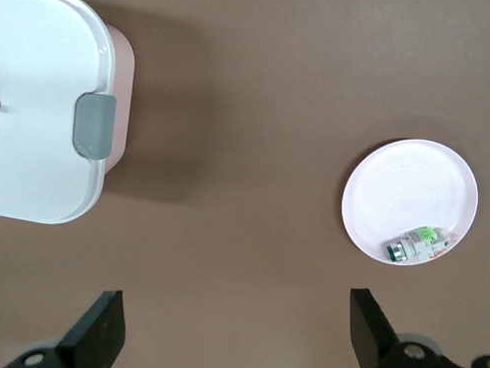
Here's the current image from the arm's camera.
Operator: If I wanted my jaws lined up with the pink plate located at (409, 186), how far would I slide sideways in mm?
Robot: right 220
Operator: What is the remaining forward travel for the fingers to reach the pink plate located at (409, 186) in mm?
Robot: 371
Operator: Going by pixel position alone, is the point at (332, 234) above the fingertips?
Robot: yes
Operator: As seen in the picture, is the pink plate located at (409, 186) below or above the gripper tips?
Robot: above
